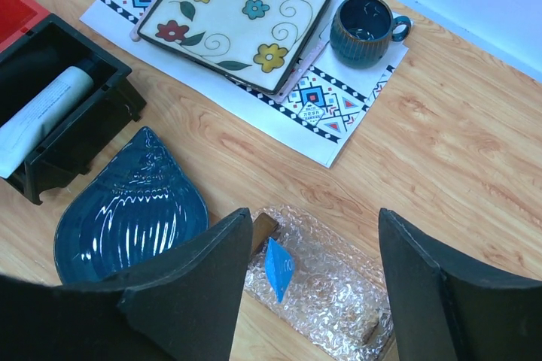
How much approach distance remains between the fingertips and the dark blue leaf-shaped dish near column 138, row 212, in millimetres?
124
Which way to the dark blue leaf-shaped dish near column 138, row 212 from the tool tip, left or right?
left
